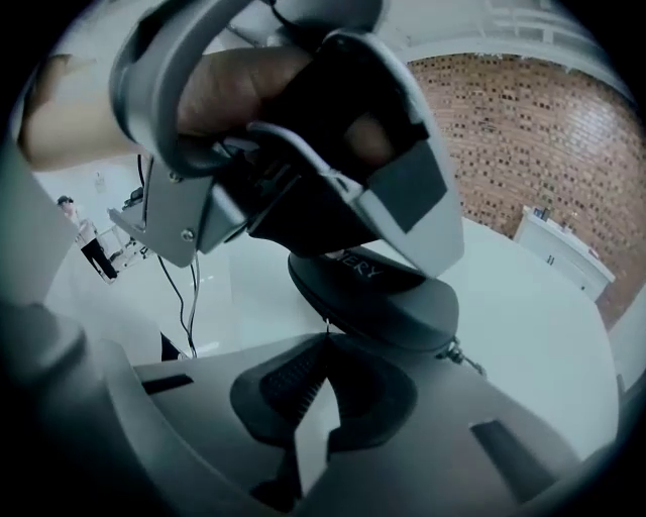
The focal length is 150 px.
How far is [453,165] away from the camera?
49.75 inches

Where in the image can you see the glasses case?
(383,294)
